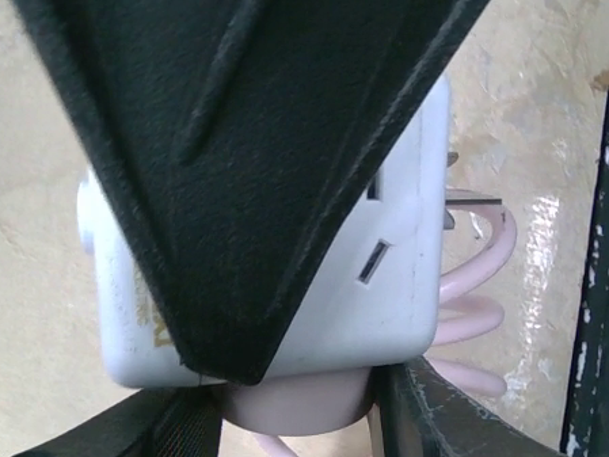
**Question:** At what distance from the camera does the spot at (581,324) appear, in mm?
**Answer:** Roughly 293 mm.

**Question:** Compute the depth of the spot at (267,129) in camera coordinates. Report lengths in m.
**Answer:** Depth: 0.073 m.

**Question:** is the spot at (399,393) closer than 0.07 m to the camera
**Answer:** Nope

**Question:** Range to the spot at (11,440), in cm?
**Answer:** 29.8 cm from the camera.

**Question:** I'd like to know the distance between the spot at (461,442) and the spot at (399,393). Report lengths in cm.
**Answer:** About 2.4 cm.

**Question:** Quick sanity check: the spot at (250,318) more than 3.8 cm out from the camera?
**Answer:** Yep

